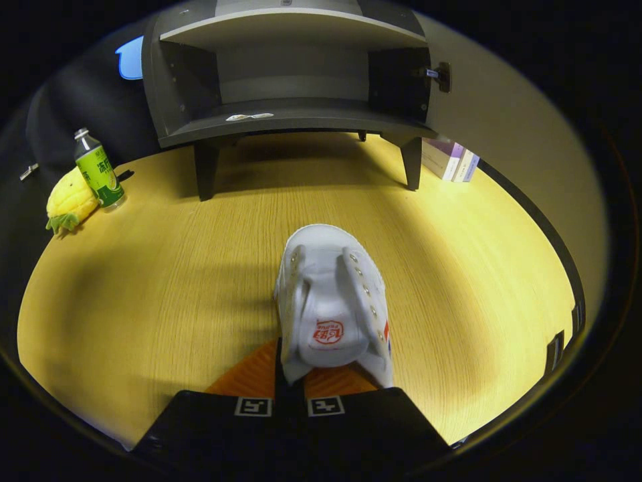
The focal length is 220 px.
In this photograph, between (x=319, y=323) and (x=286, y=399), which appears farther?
(x=319, y=323)

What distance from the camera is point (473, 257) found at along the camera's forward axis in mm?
236

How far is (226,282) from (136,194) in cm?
30.5

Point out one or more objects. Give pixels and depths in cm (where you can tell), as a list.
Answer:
- green bottle (97, 170)
- wooden table (139, 301): 15.9 cm
- plush pineapple (69, 201)
- cabinet (287, 80)
- white shoe (334, 304): 10.9 cm

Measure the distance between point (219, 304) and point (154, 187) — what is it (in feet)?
0.996

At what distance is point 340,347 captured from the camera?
0.096m

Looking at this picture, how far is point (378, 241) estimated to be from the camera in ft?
0.783

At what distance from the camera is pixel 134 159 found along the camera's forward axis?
0.420 meters

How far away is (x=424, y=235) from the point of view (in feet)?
0.829

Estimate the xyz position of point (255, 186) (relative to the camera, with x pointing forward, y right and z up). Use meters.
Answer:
(0.296, -0.092, 0.091)

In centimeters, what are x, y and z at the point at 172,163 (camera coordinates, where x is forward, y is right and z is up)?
(36.9, -31.3, 20.0)

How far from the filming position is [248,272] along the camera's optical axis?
0.199 metres

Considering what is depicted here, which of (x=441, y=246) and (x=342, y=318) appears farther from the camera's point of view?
(x=441, y=246)

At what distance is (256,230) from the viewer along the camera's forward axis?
237 millimetres

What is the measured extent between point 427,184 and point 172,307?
0.420 meters

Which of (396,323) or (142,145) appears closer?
(396,323)

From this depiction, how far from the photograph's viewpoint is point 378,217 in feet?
0.875

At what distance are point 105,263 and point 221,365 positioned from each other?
0.739 feet
